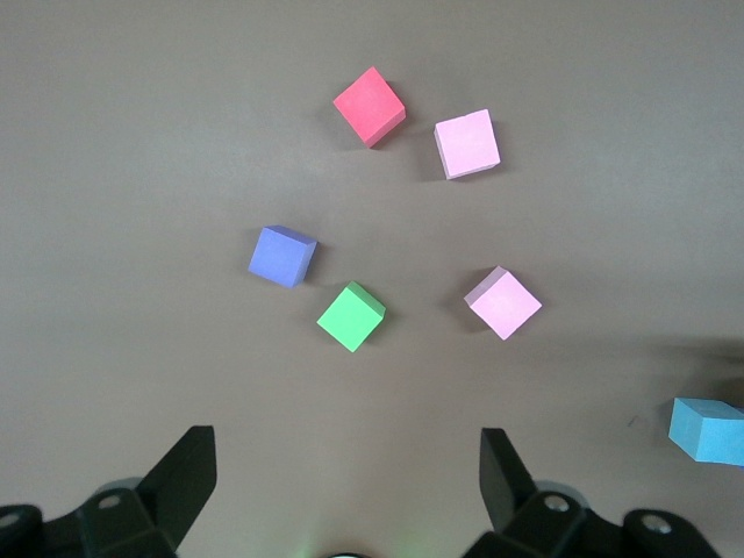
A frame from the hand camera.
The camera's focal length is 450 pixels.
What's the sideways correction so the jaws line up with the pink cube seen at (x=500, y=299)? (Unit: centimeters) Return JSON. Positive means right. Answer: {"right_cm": 16.0}
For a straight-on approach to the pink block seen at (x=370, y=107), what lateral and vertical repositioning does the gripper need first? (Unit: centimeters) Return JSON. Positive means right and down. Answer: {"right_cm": 0.3, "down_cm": -23.4}
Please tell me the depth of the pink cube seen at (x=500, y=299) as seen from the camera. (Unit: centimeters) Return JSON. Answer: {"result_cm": 54.3}
